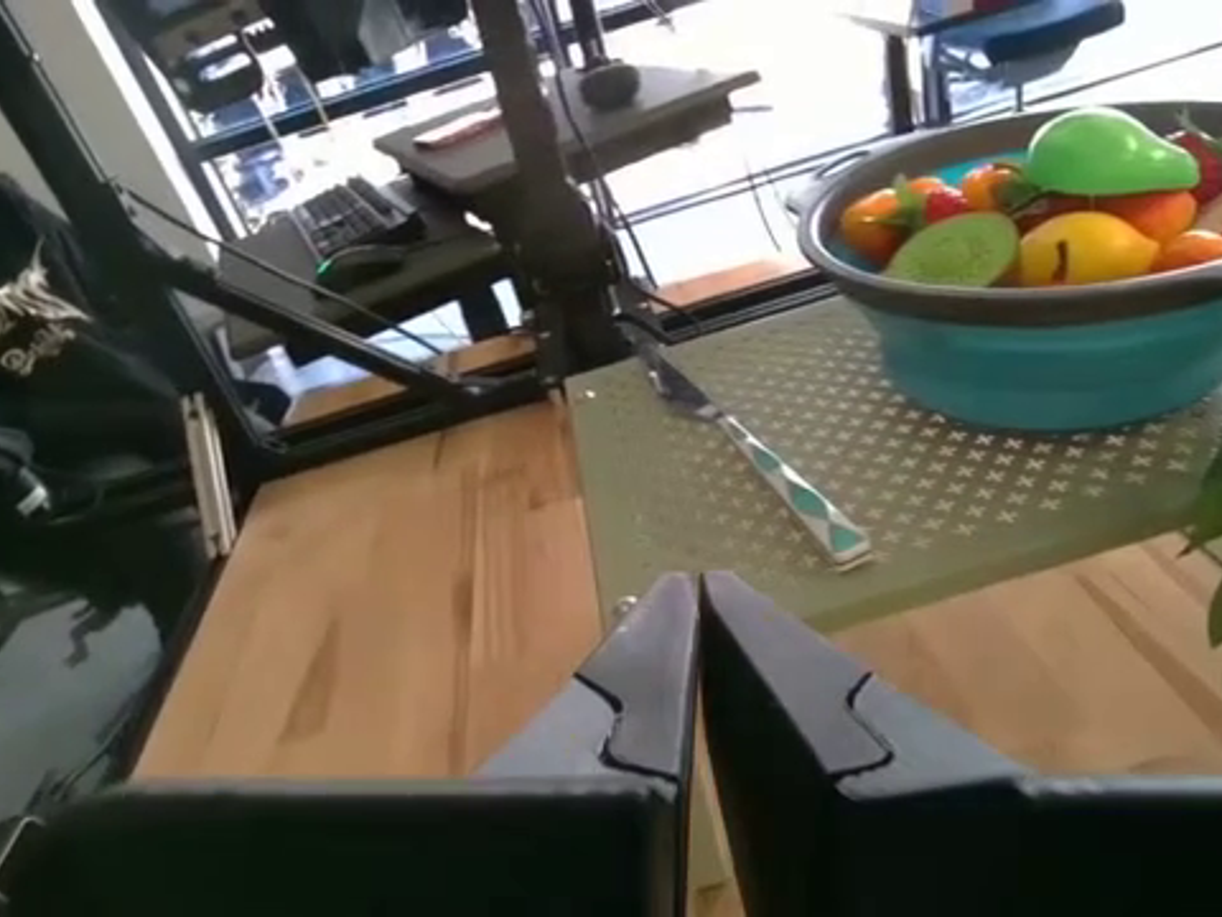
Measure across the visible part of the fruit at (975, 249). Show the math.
Physical span ≈ 4.3 cm
Edges: (899, 249), (1017, 249)
Apparent span = 1017 - 899 = 118 px
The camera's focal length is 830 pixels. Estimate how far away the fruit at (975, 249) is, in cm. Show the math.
Distance from the camera = focal length · physical span / apparent span = 830 · 4.3 / 118 = 30.2 cm
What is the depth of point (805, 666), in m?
0.08
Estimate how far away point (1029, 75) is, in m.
3.00
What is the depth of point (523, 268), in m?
0.74
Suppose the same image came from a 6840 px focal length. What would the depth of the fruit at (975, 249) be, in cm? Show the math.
Distance from the camera = focal length · physical span / apparent span = 6840 · 4.3 / 118 = 249.3 cm
